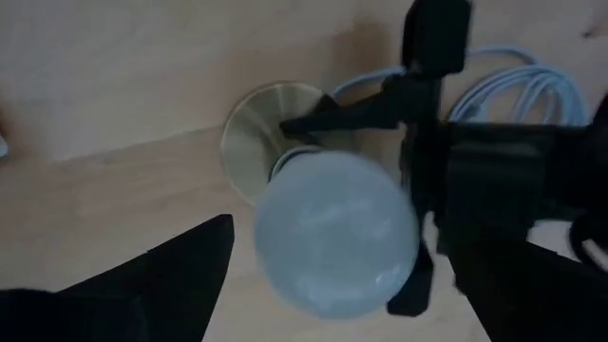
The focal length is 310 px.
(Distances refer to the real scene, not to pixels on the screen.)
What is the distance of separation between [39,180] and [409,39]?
0.267 m

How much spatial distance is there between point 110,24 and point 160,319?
209 mm

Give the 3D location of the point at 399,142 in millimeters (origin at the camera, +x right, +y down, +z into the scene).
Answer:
(82, -26, 265)

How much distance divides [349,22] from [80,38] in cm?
18.4

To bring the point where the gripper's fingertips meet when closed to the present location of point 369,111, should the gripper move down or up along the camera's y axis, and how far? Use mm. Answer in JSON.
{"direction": "up", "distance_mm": 55}

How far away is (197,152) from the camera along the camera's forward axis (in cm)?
23.6

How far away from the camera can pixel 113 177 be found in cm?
22.8

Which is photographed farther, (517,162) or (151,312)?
(517,162)

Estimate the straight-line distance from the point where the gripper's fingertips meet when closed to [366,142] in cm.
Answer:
16.2

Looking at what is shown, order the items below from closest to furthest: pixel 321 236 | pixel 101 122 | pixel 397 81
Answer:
pixel 321 236, pixel 397 81, pixel 101 122

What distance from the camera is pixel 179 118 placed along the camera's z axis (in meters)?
0.227

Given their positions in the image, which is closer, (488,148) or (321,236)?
(321,236)

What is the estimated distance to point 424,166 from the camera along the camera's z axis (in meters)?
0.184

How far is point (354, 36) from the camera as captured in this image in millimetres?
234

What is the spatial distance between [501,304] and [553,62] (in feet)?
0.946

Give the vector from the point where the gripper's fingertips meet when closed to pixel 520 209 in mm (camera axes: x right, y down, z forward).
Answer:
(71, -4, 7)

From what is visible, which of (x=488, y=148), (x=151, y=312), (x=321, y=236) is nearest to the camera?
(x=151, y=312)

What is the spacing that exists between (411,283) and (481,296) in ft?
0.372

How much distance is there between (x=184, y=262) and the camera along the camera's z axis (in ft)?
0.249

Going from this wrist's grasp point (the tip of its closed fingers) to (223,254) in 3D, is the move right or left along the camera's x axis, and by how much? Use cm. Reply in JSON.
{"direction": "left", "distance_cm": 3.7}

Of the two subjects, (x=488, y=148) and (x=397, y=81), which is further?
(x=397, y=81)

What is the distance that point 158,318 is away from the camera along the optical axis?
66mm

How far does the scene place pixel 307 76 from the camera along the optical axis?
23.6 cm

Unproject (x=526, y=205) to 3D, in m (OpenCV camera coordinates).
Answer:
(0.084, 0.012, 0.115)

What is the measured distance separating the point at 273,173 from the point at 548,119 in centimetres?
25.9

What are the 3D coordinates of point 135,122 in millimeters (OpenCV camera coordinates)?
(-122, -37, 221)

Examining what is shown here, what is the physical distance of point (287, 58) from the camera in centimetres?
22.9
